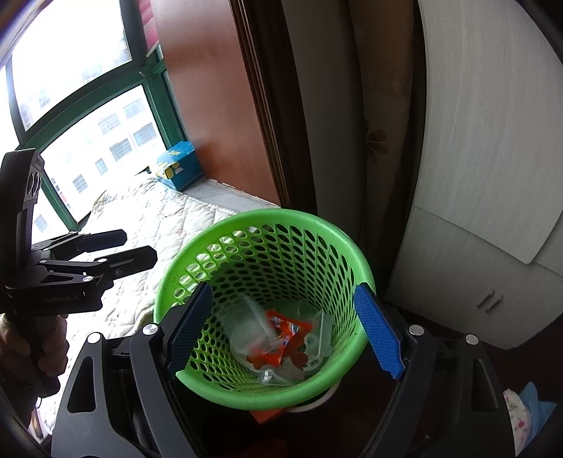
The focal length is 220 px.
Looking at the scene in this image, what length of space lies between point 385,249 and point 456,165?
1.674 ft

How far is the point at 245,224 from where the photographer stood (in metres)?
0.335

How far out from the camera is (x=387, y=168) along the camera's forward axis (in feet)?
1.770

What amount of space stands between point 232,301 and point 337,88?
49.5cm

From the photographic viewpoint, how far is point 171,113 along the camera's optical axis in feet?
2.547

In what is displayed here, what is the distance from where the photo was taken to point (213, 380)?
18.6cm

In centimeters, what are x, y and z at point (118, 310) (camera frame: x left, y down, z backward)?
(31.2, 15.5, -29.9)

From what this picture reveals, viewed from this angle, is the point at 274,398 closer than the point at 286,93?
Yes

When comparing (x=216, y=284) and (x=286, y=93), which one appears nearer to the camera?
(x=286, y=93)

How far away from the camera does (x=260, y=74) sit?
25.2 cm

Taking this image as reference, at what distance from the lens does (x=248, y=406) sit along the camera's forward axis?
5.59 inches

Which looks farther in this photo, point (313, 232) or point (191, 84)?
point (191, 84)

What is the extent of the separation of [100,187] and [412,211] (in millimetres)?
1153

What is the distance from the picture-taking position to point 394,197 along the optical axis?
0.608 meters

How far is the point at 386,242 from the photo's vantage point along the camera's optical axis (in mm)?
746

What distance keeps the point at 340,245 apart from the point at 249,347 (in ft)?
0.818

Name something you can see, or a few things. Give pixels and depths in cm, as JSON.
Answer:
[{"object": "green perforated basket", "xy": [282, 215], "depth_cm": 32.2}]

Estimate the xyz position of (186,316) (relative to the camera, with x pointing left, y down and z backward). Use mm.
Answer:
(43, 39, -84)
